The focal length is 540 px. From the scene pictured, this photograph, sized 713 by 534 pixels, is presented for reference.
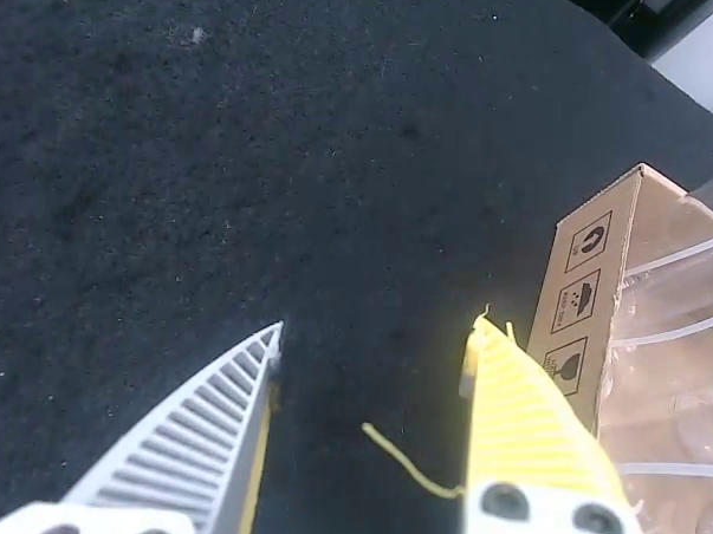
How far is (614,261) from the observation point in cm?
20.3

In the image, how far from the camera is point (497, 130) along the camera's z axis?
28.4 centimetres

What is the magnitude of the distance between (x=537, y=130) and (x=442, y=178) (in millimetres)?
76

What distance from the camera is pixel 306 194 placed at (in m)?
0.225

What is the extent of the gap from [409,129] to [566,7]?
0.591 feet

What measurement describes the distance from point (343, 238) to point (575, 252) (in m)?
0.102

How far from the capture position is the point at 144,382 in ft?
0.568

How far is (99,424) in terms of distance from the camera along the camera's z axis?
0.164 m

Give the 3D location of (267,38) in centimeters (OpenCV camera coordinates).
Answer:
(-4.2, -10.9, 25.6)

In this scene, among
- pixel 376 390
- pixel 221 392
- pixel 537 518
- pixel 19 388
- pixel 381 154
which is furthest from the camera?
pixel 381 154

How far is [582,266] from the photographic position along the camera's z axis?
224 millimetres

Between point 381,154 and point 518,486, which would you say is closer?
point 518,486

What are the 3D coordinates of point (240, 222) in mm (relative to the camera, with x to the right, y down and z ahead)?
(-45, -17, 209)

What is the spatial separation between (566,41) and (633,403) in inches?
8.96

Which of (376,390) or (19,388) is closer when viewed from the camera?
(19,388)

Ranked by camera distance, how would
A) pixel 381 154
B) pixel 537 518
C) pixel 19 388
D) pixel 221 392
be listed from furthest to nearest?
pixel 381 154, pixel 19 388, pixel 221 392, pixel 537 518

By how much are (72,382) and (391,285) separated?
0.392 ft

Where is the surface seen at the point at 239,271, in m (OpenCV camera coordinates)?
(-0.044, 0.002, 0.200)

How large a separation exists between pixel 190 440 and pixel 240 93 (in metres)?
0.180

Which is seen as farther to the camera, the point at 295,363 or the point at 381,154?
the point at 381,154

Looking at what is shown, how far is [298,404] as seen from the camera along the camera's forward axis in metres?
0.187

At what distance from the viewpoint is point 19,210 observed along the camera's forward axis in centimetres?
18.2

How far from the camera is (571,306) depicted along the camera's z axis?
0.703 ft
